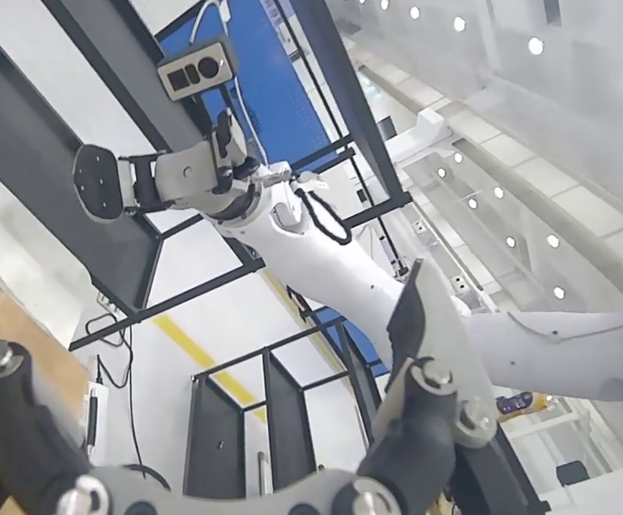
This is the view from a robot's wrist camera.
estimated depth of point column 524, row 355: 45.7 centimetres
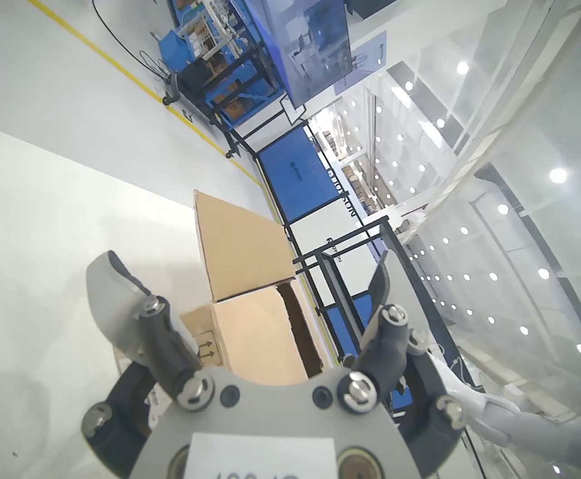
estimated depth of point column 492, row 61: 293.5 centimetres
